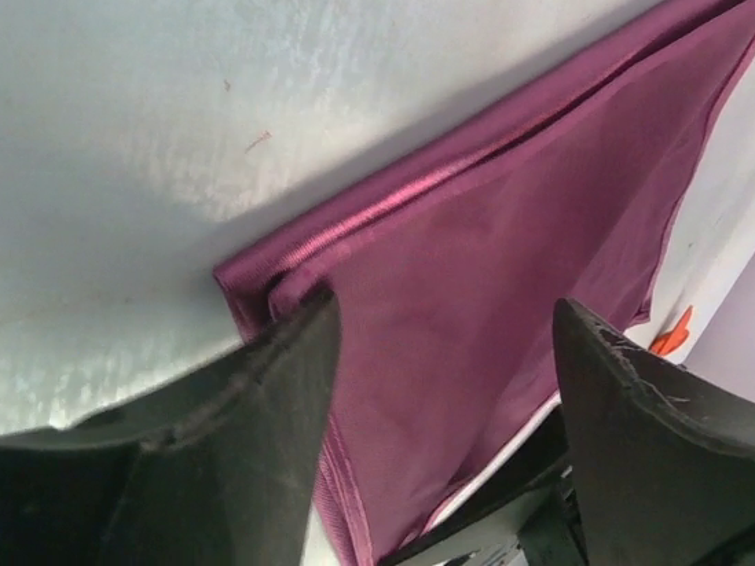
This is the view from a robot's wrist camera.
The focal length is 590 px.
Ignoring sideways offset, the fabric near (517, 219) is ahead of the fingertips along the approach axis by 4.3 cm.
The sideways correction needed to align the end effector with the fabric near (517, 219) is 2.5 cm to the right.
